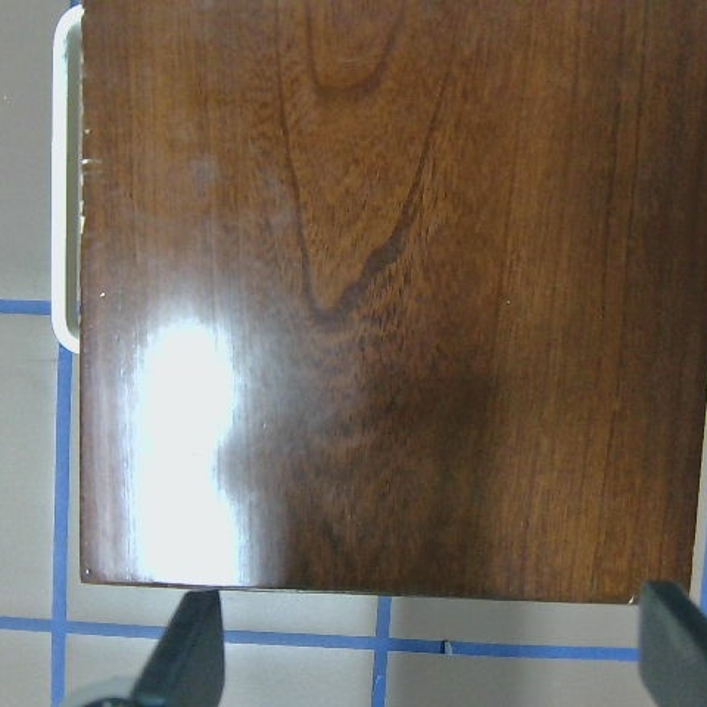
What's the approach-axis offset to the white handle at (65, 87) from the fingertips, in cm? 17.8
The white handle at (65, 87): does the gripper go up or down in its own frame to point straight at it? up
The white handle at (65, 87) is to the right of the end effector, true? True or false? false
